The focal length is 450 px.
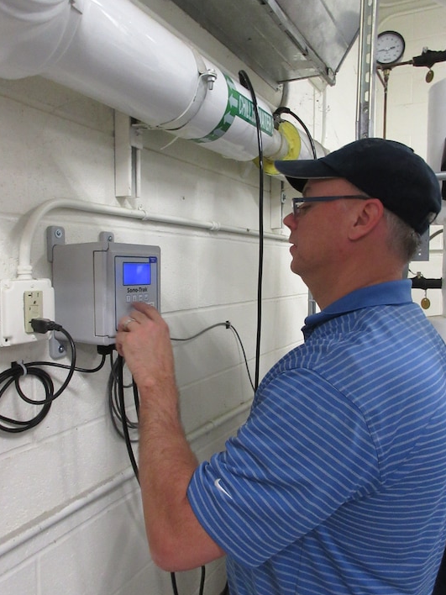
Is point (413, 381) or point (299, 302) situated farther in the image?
point (299, 302)

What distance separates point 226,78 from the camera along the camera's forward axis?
102 centimetres

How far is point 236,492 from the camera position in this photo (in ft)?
2.04

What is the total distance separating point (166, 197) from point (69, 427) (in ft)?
2.06

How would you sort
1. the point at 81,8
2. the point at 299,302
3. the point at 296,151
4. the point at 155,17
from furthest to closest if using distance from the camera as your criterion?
the point at 299,302 → the point at 296,151 → the point at 155,17 → the point at 81,8

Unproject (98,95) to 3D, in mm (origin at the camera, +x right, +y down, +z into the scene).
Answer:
(-221, -360, 794)

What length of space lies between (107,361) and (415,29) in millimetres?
3358

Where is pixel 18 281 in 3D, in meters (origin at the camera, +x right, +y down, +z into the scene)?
(-0.35, -0.03, 0.75)

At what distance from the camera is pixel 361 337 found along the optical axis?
0.69 meters

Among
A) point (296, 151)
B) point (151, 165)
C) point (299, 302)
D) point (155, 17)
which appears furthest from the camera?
point (299, 302)

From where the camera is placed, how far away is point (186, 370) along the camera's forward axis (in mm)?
1311

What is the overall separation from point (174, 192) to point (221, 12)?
0.51m

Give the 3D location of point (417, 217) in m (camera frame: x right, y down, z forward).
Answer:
(0.36, -0.15, 0.82)

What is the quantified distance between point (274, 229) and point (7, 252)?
1168 mm

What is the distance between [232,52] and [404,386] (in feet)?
3.99

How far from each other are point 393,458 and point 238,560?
27 cm

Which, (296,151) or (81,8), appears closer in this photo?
(81,8)

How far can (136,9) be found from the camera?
76 cm

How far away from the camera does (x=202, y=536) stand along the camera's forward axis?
64 cm

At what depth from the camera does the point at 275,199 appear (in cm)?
181

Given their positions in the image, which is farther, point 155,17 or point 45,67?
point 155,17

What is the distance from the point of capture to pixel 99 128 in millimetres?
1000

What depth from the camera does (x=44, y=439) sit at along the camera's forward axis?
89 centimetres
